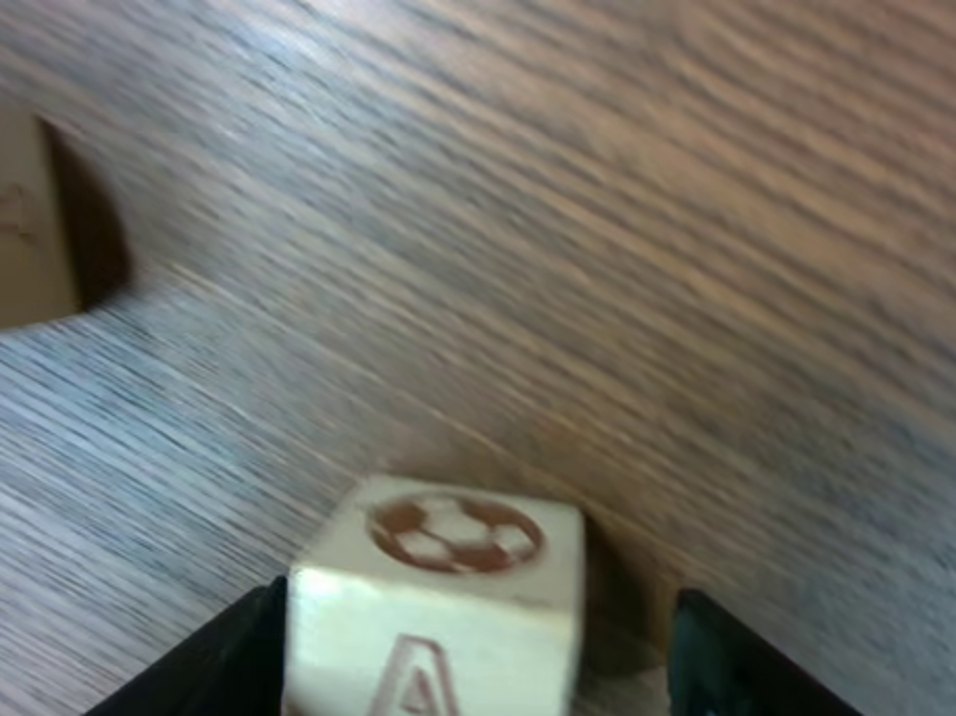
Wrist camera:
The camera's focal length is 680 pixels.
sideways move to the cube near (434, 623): left 0.004 metres
